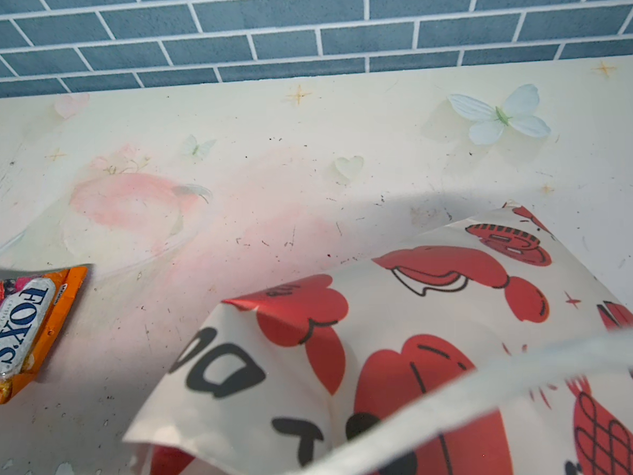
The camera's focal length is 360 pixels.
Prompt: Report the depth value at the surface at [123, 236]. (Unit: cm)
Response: 40.1 centimeters

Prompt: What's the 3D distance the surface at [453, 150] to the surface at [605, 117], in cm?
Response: 17.5 centimeters

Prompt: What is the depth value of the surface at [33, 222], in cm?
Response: 42.8 centimeters

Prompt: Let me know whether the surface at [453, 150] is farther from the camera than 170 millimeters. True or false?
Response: true

